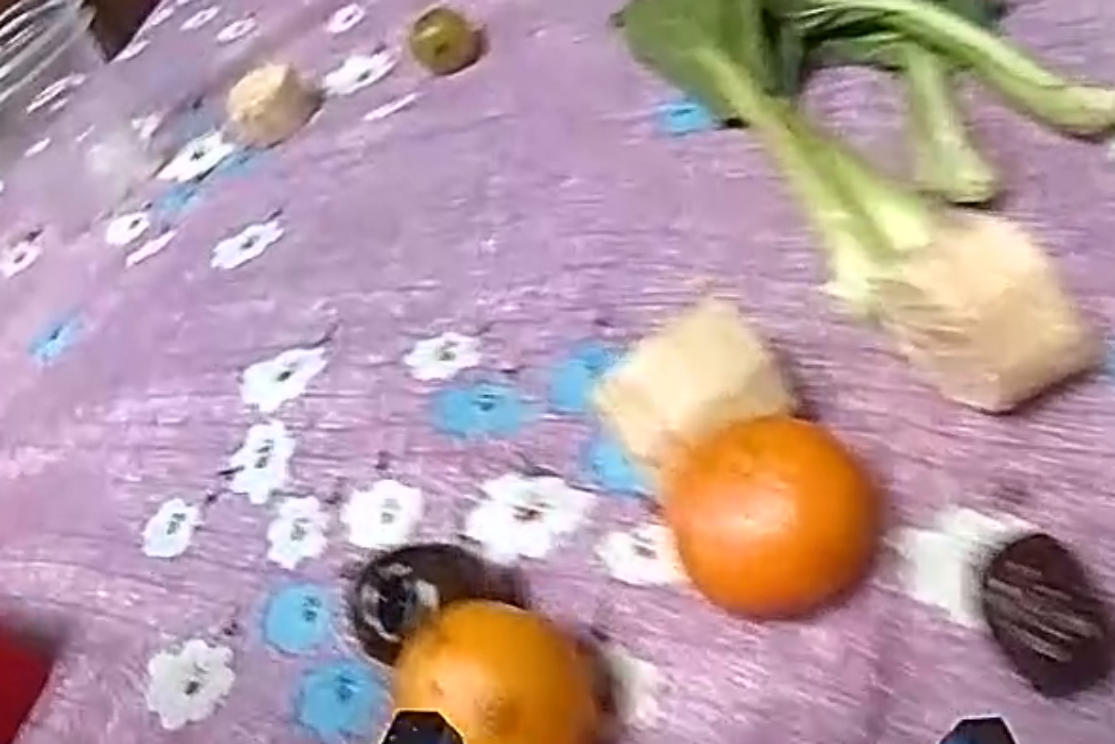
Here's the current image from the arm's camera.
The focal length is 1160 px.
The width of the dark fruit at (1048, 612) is 1.9 centimeters.
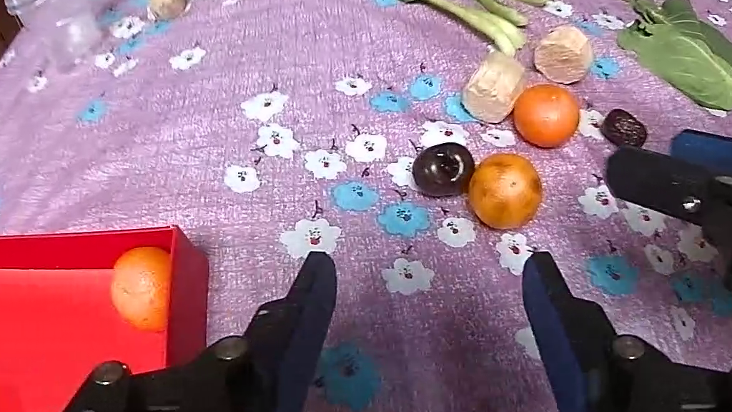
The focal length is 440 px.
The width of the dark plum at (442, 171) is 2.8 centimeters.
